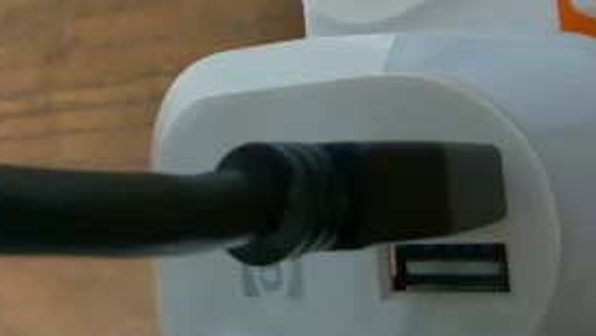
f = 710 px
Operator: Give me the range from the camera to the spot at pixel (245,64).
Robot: 97 mm
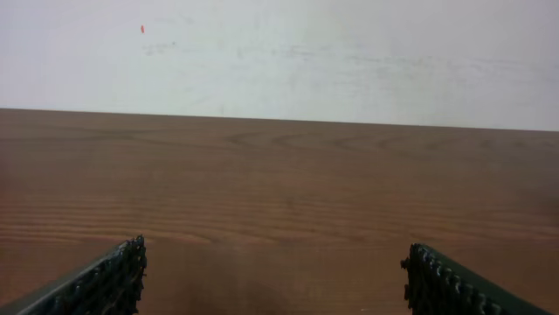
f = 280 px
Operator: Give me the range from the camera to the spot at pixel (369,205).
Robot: 396 mm
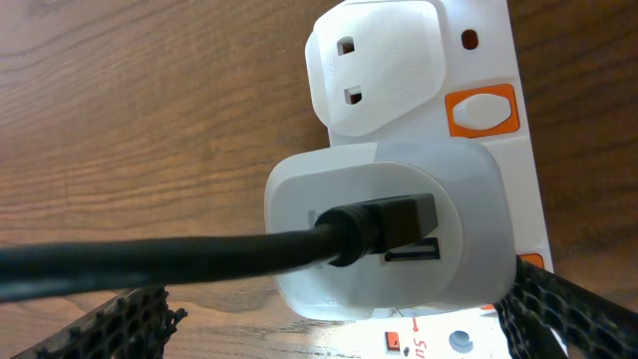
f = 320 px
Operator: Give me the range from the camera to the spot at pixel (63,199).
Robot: 239 mm
